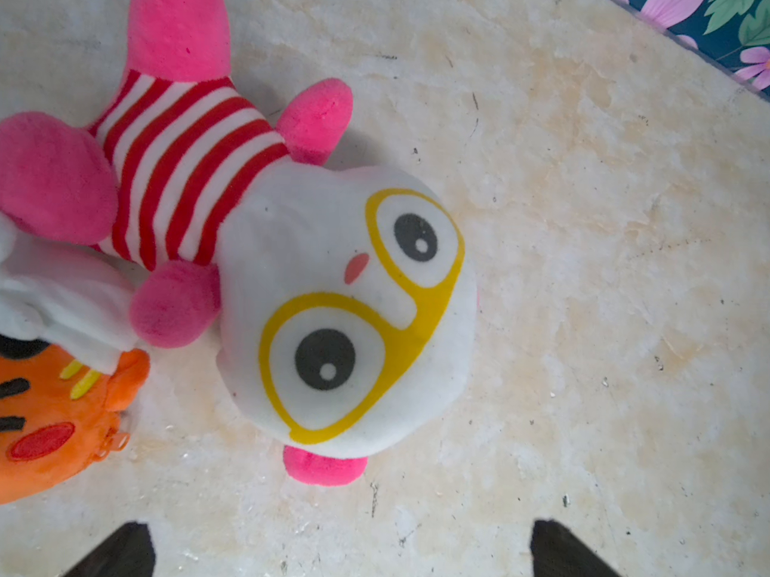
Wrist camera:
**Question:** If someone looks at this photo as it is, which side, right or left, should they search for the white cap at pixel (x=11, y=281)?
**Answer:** left

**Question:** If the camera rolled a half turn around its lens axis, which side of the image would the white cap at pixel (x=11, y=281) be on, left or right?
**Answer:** right

